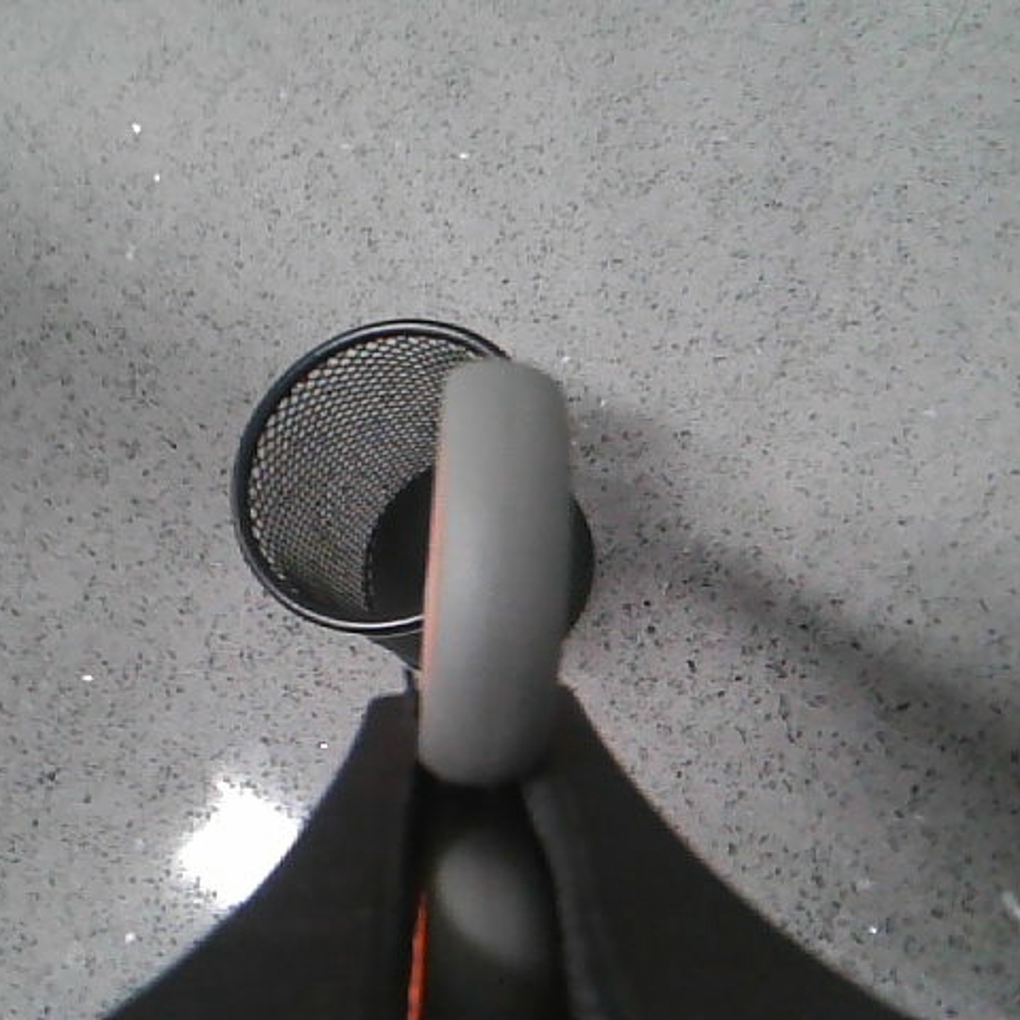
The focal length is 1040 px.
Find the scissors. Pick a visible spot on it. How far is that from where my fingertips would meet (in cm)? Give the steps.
Where the fingertips would meet: at (479, 770), depth ~ 11.7 cm
Scissors: at (494, 587), depth ~ 8.4 cm
Ahead = object depth - fingertip depth = 8.4 - 11.7 = -3.3 cm
Right of the fingertips ~ 0.1 cm
Down from the fingertips ~ -2.4 cm
Straight-line distance = sqrt(ahead**2 + right**2 + down**2) = sqrt((-3.3)**2 + 0.1**2 + (-2.4)**2) = 4.1 cm
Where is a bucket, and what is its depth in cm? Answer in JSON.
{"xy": [404, 479], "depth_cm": 37.2}
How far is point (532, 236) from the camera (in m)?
0.406
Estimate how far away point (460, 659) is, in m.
0.086
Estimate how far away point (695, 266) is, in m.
0.384
